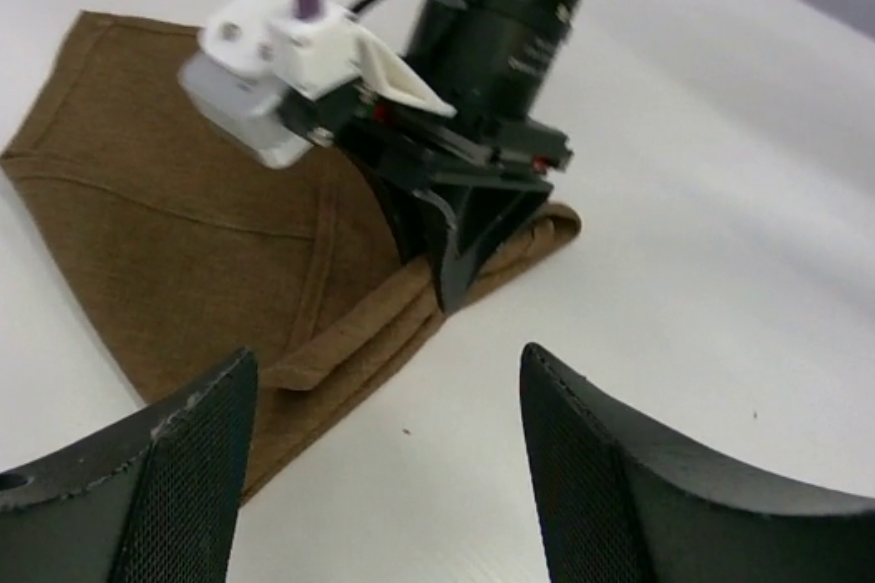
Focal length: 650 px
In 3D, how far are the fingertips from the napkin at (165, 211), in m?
about 0.241 metres
